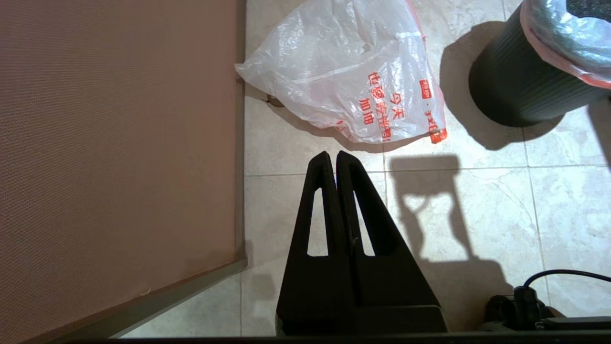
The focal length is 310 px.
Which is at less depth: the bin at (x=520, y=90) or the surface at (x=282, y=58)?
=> It looks like the bin at (x=520, y=90) is nearer.
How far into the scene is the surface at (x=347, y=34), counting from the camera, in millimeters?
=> 656 mm.
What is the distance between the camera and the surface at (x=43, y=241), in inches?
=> Estimated at 9.0 in.
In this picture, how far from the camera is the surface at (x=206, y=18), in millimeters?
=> Looks like 520 mm.
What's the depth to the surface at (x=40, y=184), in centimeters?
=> Approximately 22.8 cm.
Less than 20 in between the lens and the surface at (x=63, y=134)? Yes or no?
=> Yes.
